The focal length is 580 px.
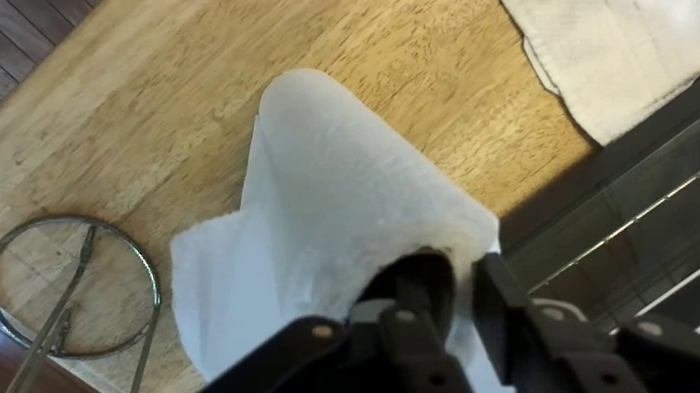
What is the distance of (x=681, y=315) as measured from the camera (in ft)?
0.914

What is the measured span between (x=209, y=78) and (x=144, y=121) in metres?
0.055

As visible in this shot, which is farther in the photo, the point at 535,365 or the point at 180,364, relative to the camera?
the point at 180,364

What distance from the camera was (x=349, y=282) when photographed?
0.566ft

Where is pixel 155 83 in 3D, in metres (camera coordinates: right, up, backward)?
(-0.133, 0.078, -0.399)

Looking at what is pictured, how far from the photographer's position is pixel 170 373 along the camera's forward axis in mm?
481

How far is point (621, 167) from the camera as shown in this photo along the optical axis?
1.395ft

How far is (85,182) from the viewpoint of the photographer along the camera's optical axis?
0.415 m

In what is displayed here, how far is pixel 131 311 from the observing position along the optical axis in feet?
1.489

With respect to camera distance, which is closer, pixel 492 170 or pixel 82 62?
pixel 82 62

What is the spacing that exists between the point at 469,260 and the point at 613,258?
0.245 meters

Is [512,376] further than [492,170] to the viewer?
No

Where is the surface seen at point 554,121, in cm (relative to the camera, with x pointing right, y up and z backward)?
(15.7, 5.7, -44.9)

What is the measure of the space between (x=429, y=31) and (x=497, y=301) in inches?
11.99

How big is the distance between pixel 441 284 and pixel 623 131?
0.346m

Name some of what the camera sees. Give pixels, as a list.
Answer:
- loose sheet [218, 282]

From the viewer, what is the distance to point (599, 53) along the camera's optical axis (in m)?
0.433

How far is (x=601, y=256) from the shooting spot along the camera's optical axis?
0.382 meters
